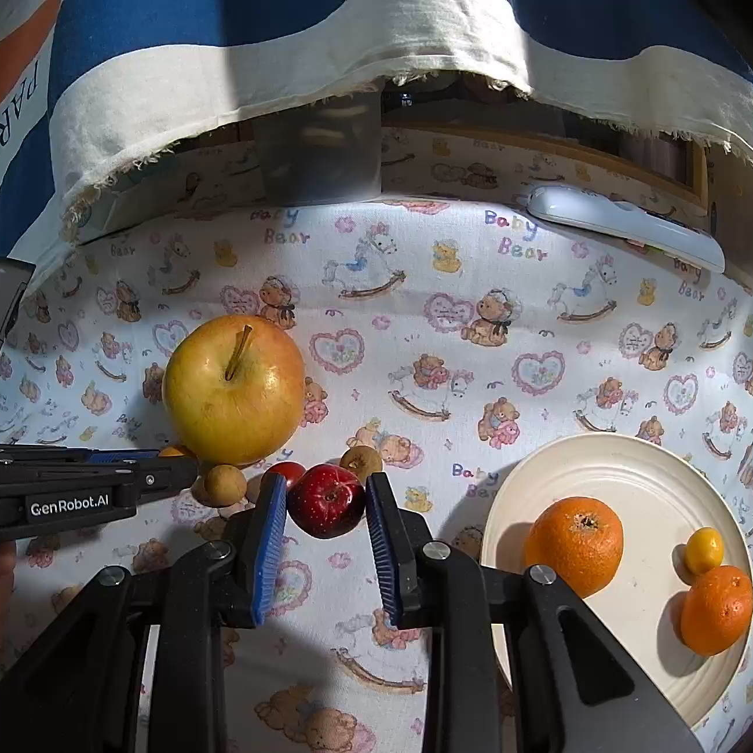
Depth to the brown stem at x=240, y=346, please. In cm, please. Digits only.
18.4
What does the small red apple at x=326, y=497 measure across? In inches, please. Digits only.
1.0
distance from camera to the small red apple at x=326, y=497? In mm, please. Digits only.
114
